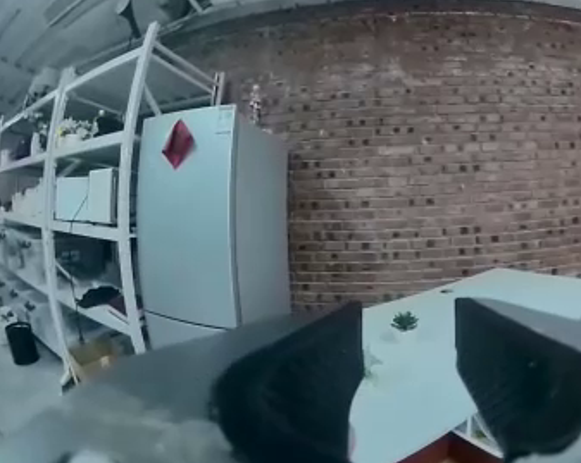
Point column 514, row 174 is at a depth of 98.6 cm.
The camera is separated from point column 373, row 176 by 131.1 cm.
Relative to the camera, point column 242, row 157 sits at a depth of 103.9 cm.
From point column 514, row 174 to point column 373, row 176 it is 78.4 cm.
Measured from the camera, point column 469, row 26 is 95.1 cm away.
The camera depth at point column 545, row 300 is 63.2 cm.
The estimated depth of point column 578, row 276 from the camera is 89.3 cm.
